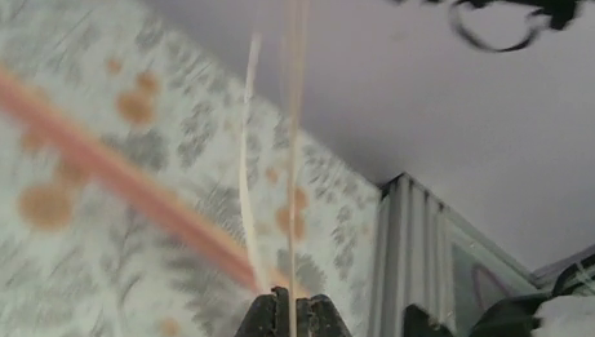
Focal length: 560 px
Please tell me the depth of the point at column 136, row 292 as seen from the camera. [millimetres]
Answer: 431 mm
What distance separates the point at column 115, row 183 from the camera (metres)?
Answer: 0.464 m
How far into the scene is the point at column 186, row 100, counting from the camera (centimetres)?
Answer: 58.8 cm
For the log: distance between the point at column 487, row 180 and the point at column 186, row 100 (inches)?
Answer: 17.1 in
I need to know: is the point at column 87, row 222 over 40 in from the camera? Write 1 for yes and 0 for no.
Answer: 0
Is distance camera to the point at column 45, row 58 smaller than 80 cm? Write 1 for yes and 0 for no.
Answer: 1
